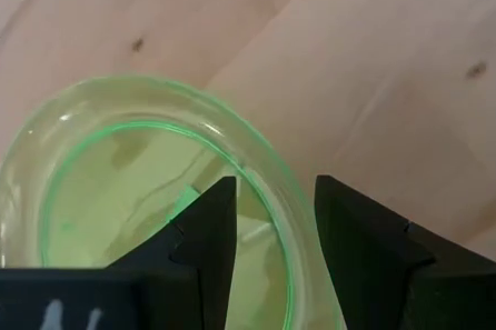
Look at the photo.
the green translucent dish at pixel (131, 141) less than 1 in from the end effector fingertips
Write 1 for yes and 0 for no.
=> 0
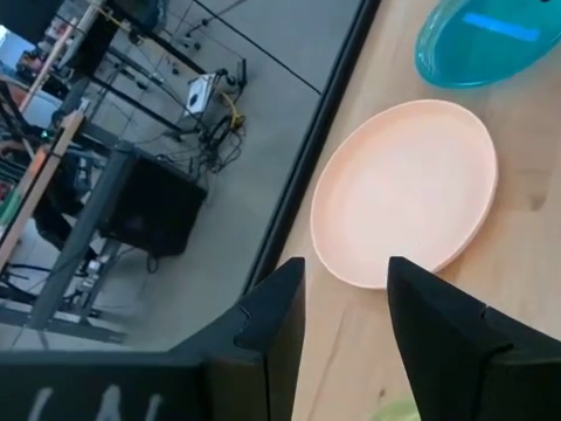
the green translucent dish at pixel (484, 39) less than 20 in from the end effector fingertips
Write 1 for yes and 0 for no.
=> 1
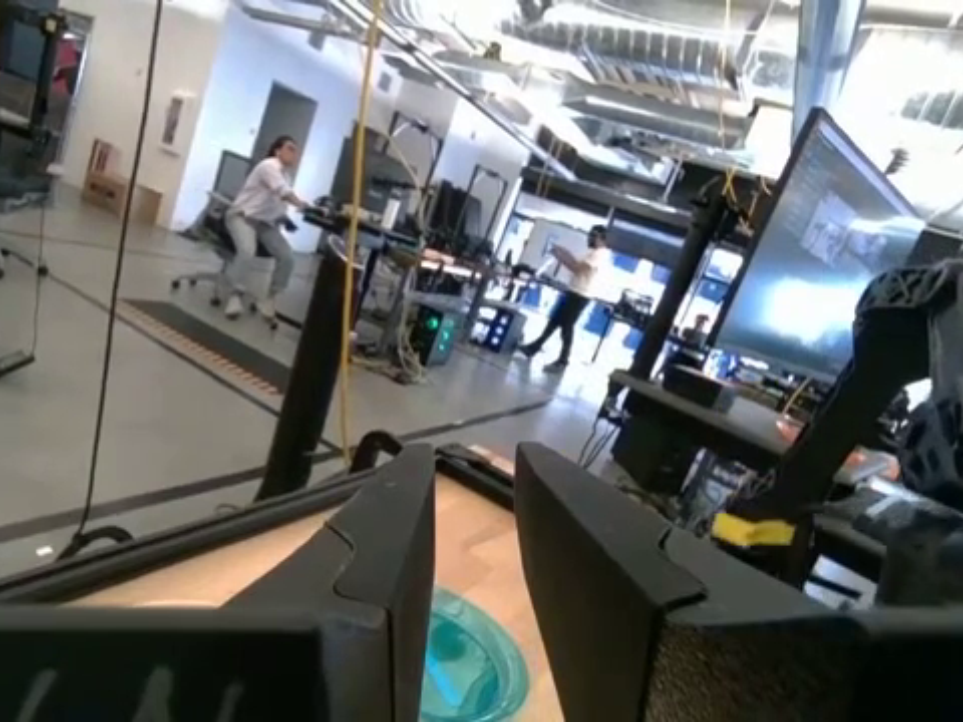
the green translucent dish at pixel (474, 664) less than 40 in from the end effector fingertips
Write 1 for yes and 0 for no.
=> 1
